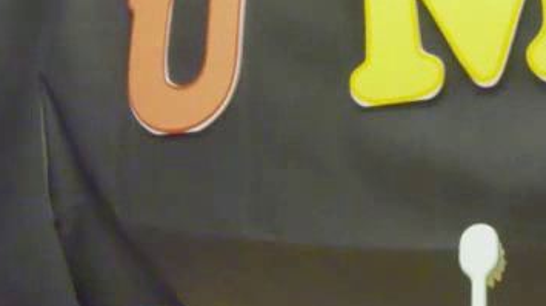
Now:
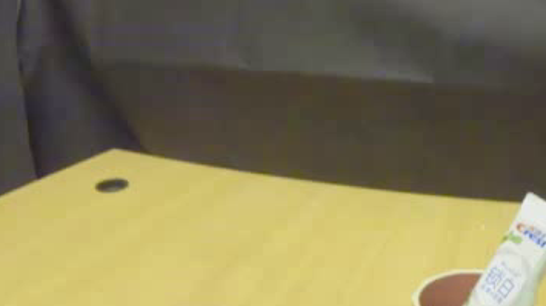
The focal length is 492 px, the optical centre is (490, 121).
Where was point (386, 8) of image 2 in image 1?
[420, 162]
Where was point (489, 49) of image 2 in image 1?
out of view
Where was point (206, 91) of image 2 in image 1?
[239, 260]
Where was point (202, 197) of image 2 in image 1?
out of view
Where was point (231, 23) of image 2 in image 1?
[250, 185]
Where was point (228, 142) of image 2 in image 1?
out of view
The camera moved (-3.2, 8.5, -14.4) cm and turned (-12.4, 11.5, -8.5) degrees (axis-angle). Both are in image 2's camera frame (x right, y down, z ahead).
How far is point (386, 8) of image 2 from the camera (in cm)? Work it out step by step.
In image 1: (420, 162)
Lens distortion: too large to triangulate
Estimated depth: about 62.1 cm
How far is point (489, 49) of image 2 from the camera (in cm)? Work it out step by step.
In image 1: out of view, so can't triangulate
Estimated depth: about 61.8 cm
